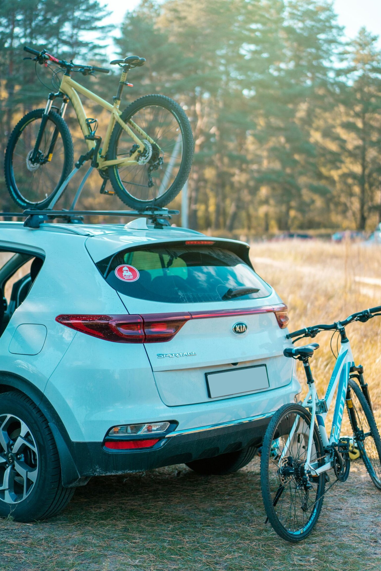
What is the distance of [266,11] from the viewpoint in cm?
4687

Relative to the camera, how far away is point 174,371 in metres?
3.48

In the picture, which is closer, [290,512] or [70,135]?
[290,512]

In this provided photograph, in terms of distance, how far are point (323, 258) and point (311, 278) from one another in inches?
318

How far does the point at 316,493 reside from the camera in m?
4.01

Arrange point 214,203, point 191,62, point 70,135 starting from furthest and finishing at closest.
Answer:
point 214,203
point 191,62
point 70,135

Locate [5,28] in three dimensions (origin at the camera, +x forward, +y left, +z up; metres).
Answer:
(12.46, 3.49, 4.86)

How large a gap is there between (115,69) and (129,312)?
26.1 metres

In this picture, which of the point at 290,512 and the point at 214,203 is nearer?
the point at 290,512

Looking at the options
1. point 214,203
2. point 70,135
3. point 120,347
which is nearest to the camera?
point 120,347

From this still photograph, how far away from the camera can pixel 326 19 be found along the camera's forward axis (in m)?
51.5

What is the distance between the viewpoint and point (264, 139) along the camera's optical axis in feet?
158

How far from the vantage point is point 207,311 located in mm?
3663

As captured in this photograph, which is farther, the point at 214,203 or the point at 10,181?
the point at 214,203

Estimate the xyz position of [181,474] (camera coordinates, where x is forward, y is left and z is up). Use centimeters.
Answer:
(500, 7, -143)

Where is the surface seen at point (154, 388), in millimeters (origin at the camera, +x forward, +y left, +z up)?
(3405, 184, -531)

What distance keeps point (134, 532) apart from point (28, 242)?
5.95ft

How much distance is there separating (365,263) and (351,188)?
50.0 metres

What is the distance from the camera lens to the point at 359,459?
16.5 feet

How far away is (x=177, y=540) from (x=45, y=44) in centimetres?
1386

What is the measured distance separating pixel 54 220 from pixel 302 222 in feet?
193

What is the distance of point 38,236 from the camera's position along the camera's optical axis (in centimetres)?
400

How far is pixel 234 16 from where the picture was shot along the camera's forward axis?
4348 cm
